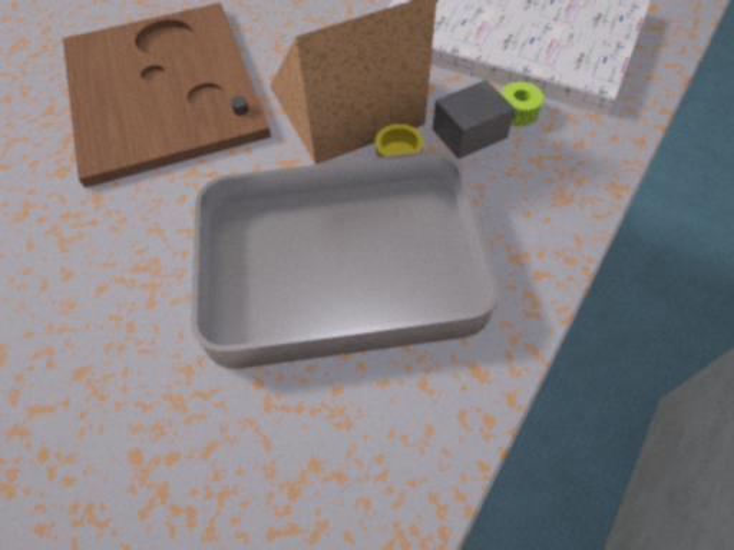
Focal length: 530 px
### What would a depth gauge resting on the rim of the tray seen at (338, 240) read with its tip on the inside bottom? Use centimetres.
2.3 cm.

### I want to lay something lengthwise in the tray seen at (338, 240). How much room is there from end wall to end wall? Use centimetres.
16.6 cm.

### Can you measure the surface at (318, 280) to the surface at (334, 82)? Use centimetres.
12.4 cm.

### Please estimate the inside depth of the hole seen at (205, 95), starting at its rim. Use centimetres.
0.4 cm.

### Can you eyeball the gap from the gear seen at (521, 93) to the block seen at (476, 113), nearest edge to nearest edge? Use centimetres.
0.7 cm.

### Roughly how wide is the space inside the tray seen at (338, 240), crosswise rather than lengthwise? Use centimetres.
11.9 cm.

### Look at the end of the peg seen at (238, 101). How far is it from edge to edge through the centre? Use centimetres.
1.2 cm.

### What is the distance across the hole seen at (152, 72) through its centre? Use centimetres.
2.0 cm.

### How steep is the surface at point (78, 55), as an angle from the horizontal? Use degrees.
0°.

